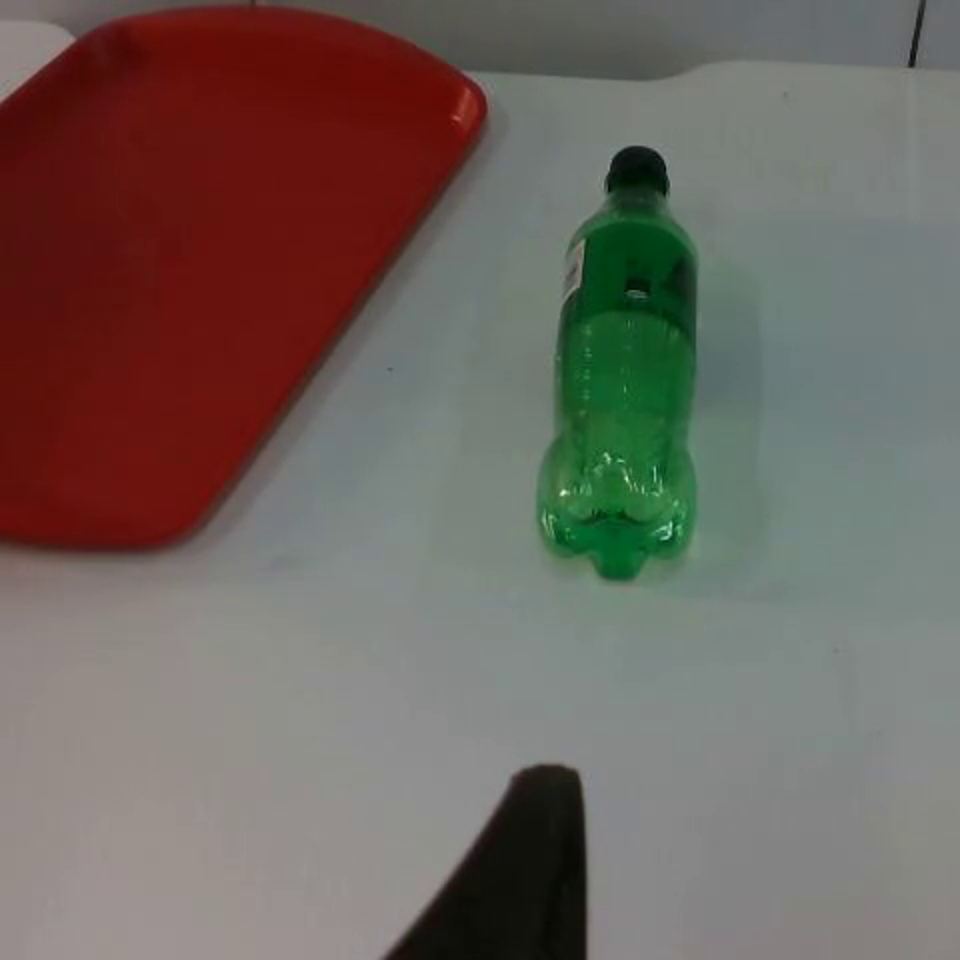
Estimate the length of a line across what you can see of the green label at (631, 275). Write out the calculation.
Actual span ≈ 5.4 cm
Endpoints: (569, 268), (694, 284)
Apparent span = √((694 − 569)² + (284 − 268)²) = 126 px
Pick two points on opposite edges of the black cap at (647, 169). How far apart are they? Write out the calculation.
Actual span ≈ 2.7 cm
Endpoints: (611, 168), (667, 171)
Apparent span = √((667 − 611)² + (171 − 168)²) = 56 px
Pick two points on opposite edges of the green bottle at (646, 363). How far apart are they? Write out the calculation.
Actual span ≈ 5.6 cm
Endpoints: (557, 363), (695, 363)
Apparent span = 695 − 557 = 138 px
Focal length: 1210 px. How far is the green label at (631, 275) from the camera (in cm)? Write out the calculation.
Distance from the camera = focal length × actual span / apparent span = 1210 × 5.4 / 126 = 51.9 cm
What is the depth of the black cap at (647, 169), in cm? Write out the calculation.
Distance from the camera = focal length × actual span / apparent span = 1210 × 2.7 / 56 = 58.3 cm
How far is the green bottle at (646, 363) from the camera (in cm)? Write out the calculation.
Distance from the camera = focal length × actual span / apparent span = 1210 × 5.6 / 138 = 49.1 cm
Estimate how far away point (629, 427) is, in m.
0.46
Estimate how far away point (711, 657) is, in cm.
46.0
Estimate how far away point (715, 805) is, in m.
0.42
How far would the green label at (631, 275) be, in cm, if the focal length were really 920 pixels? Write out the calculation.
Distance from the camera = focal length × actual span / apparent span = 920 × 5.4 / 126 = 39.4 cm
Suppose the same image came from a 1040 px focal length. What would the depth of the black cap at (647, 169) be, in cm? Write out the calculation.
Distance from the camera = focal length × actual span / apparent span = 1040 × 2.7 / 56 = 50.1 cm
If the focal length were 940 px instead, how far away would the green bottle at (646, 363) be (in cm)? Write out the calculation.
Distance from the camera = focal length × actual span / apparent span = 940 × 5.6 / 138 = 38.1 cm
